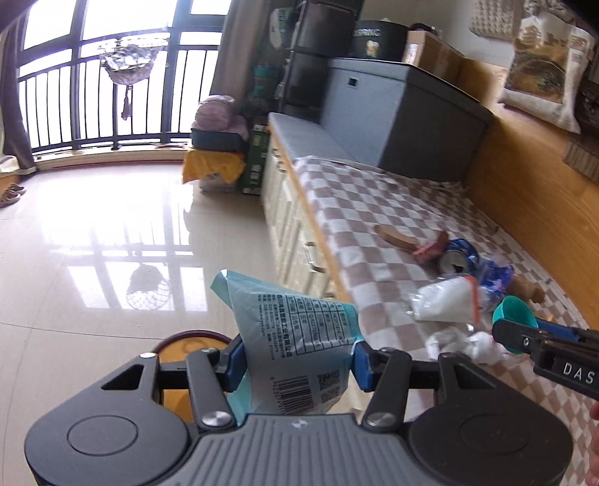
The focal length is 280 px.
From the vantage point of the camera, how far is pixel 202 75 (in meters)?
1.547

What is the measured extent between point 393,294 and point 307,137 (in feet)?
2.677

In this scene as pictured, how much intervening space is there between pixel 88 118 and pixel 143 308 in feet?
5.989

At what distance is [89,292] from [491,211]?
1.492 meters

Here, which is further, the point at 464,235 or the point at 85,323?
the point at 85,323

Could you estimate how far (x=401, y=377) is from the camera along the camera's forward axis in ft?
0.266

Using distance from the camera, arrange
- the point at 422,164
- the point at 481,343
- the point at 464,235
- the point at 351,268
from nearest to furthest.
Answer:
1. the point at 481,343
2. the point at 351,268
3. the point at 464,235
4. the point at 422,164

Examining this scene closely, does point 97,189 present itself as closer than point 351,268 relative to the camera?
No

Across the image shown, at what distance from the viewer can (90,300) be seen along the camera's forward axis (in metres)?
0.857

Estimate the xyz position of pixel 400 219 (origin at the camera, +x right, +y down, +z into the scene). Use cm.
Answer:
(22.6, -11.8, 58.7)

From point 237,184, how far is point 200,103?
1.813ft

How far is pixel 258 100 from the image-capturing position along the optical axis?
153.5 cm

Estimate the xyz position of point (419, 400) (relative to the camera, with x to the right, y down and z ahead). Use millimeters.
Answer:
(133, 142, 264)

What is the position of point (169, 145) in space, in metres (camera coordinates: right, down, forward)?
(-1.007, -0.992, 1.851)

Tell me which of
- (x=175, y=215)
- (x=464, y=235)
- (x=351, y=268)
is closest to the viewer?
(x=351, y=268)

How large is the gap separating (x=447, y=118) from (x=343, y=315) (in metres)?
0.827

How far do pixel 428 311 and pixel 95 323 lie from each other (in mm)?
1020

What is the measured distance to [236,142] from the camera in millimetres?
1396

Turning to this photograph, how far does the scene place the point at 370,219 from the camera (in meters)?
0.545

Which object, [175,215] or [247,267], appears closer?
[247,267]

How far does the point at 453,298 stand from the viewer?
0.349 metres

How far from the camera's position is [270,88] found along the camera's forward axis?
4.926 ft

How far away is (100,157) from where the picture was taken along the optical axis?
166.6cm
